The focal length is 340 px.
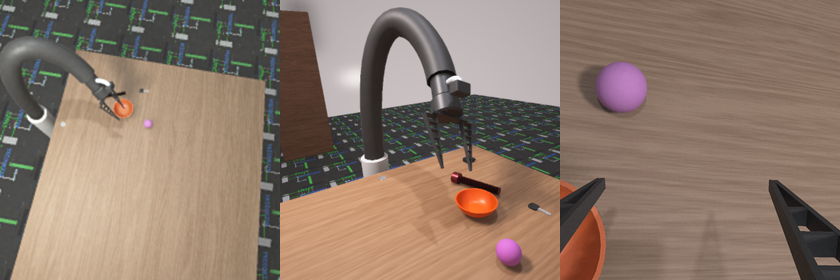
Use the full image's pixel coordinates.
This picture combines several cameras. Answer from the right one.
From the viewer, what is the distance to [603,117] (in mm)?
275

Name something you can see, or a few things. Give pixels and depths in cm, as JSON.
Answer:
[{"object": "ball", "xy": [621, 87], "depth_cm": 24.9}]

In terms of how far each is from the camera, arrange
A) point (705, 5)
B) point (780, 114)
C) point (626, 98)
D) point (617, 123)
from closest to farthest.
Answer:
point (626, 98)
point (617, 123)
point (780, 114)
point (705, 5)

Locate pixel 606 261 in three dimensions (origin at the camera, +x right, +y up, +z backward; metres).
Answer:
(-0.064, -0.083, -0.233)

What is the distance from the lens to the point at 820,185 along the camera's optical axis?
31.8 centimetres

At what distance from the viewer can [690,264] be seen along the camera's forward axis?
0.251 m

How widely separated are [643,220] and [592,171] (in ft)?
0.172

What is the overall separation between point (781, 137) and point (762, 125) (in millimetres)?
22

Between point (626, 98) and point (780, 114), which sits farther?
point (780, 114)

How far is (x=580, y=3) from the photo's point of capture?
1.027 feet

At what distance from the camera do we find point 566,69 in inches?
11.08

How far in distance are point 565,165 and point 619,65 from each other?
84 mm

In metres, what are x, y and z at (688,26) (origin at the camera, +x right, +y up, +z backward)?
(-0.012, 0.115, -0.345)

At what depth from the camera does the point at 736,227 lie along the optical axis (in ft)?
0.900

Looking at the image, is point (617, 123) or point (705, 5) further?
point (705, 5)

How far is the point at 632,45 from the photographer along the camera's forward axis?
1.028 feet

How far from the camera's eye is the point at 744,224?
277mm

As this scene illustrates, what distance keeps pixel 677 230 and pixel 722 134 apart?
3.76 inches
